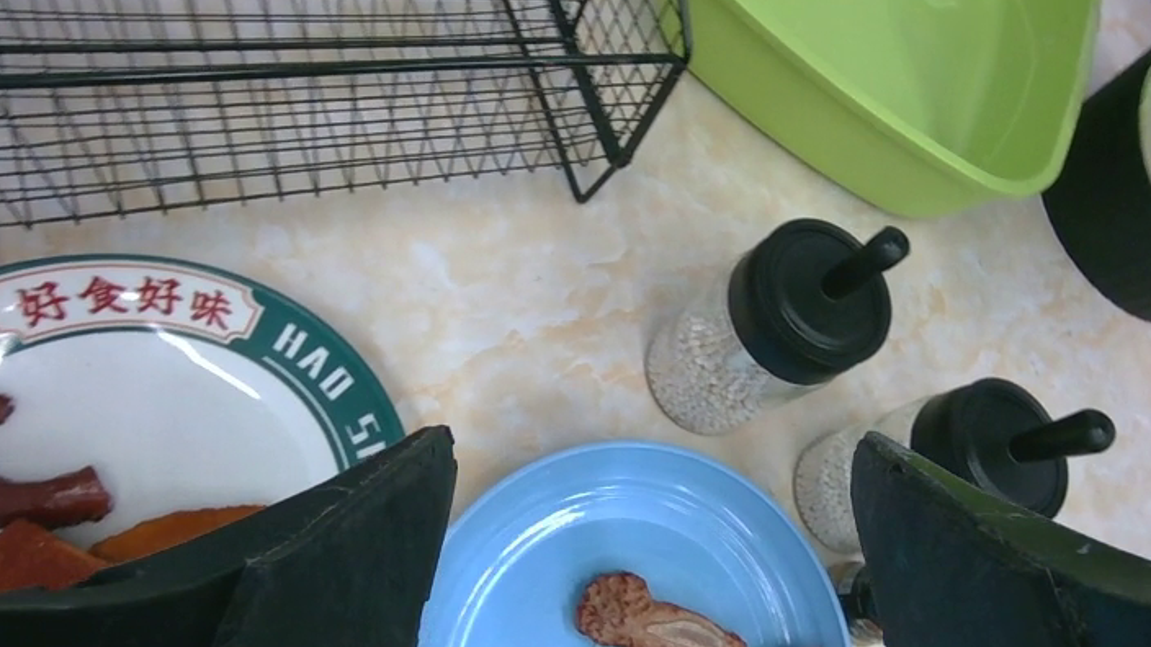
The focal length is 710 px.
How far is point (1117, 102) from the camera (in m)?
0.481
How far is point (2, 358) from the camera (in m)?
0.245
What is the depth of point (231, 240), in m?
0.298
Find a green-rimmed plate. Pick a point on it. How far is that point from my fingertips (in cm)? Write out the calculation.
Where the fingertips would meet: pixel (645, 450), depth ≈ 14.9 cm
Green-rimmed plate: pixel (183, 383), depth ≈ 26.8 cm
Ahead = object depth − fingertip depth = 26.8 − 14.9 = 11.9 cm
Right of the fingertips ≈ -17.7 cm
Down from the fingertips ≈ -1.0 cm
Distance = √(ahead² + right² + down²) = √(11.9² + (-17.7)² + (-1.0)²) = 21.4 cm
